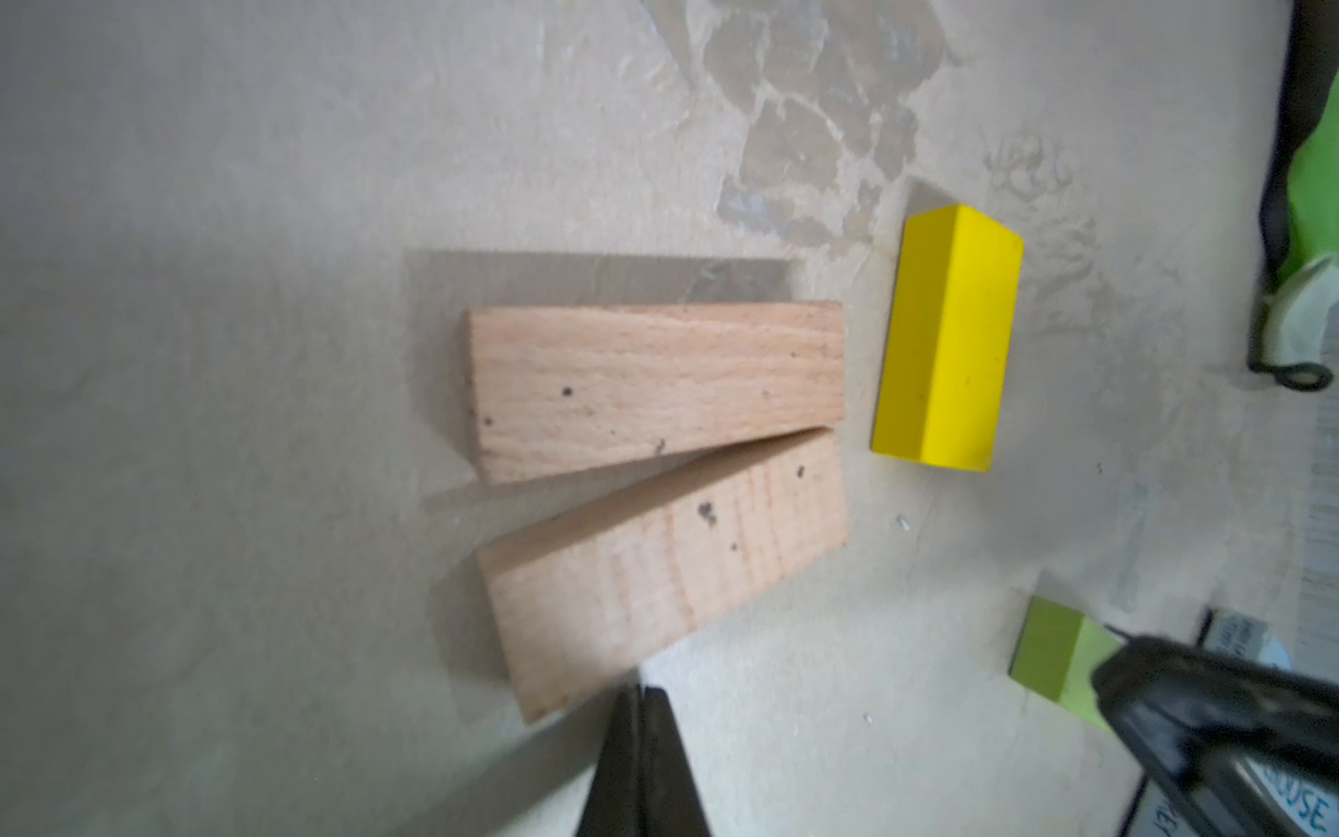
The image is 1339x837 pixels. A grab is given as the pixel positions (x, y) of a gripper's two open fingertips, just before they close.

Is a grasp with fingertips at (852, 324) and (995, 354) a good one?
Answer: Yes

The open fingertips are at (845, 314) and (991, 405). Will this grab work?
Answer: Yes

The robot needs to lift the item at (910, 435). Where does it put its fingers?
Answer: [[909, 492], [946, 195]]

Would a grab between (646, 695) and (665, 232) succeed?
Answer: Yes

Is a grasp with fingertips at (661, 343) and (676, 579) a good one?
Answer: No

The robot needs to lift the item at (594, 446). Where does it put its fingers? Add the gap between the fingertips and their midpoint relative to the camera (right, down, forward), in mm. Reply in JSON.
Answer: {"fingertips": [[656, 245], [681, 663]], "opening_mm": 81, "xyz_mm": [5, 11, 95]}

